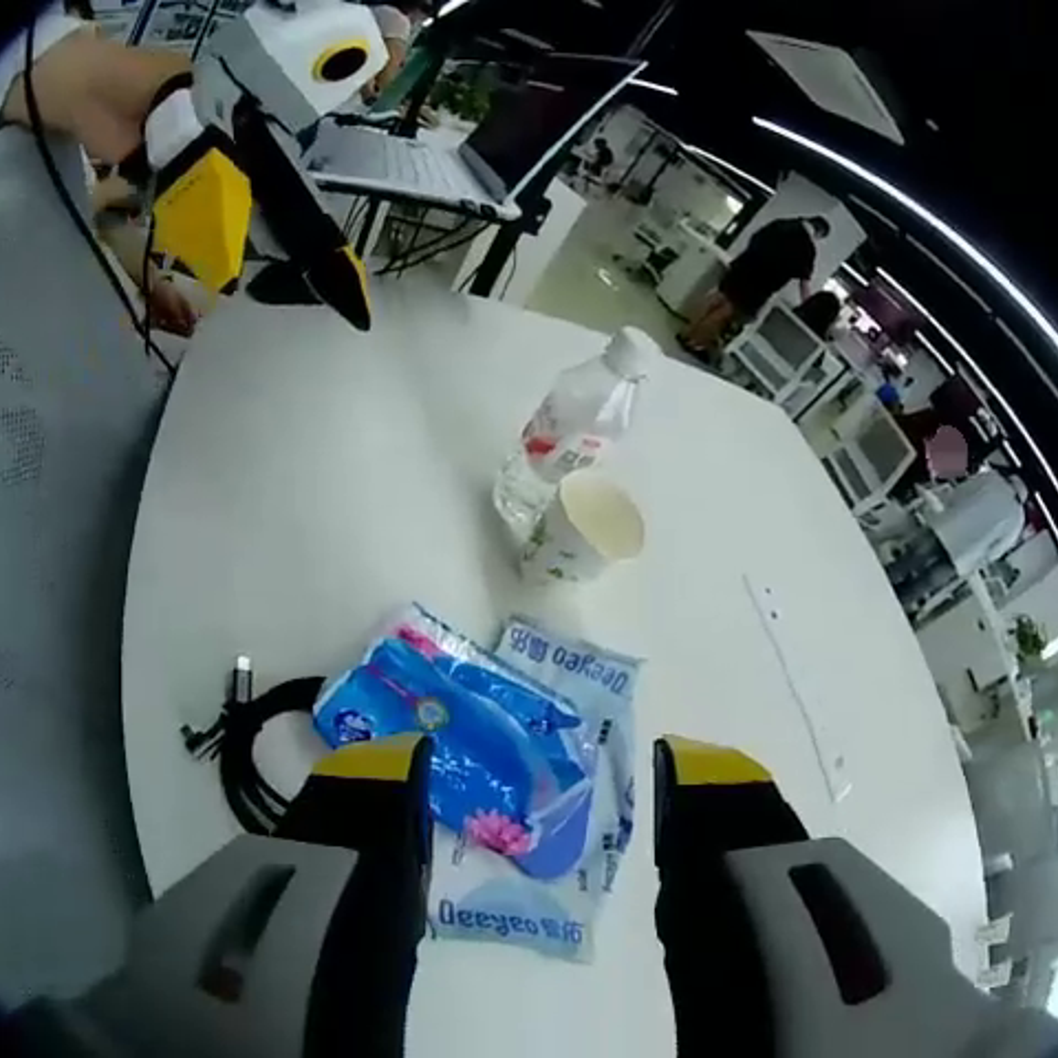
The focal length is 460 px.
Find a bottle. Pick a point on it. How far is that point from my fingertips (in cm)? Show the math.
Where the fingertips would meet: at (576, 724), depth ≈ 12.8 cm
Bottle: at (576, 424), depth ≈ 29.9 cm
Forward = object depth - fingertip depth = 29.9 - 12.8 = 17.1 cm
Right of the fingertips ≈ 1.4 cm
Down from the fingertips ≈ -12.8 cm
Straight-line distance = √(forward² + right² + down²) = √(17.1² + 1.4² + (-12.8)²) = 21.4 cm
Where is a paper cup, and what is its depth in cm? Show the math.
Location: (591, 523)
Opposite edges: (562, 581), (618, 488)
Size in pixels = √((618 - 562)² + (581 - 488)²) = 109 px
True size ≈ 7.7 cm
Depth = focal length · true size / size in pixels = 460 · 7.7 / 109 = 32.5 cm
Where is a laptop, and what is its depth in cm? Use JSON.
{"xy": [479, 175], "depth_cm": 48.2}
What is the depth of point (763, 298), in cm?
277.1
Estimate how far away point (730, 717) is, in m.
0.369
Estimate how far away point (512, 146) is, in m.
0.434
